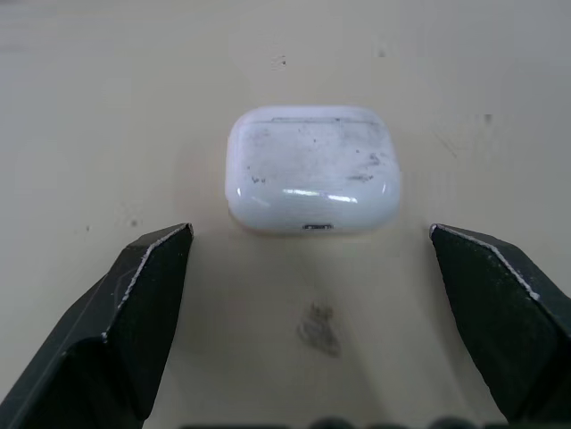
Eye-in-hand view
Q1. Point to the case, then give the depth in m.
A1. column 312, row 171, 0.096m

Q2. what depth is the spot at pixel column 383, row 399 at
[m]
A2. 0.084m

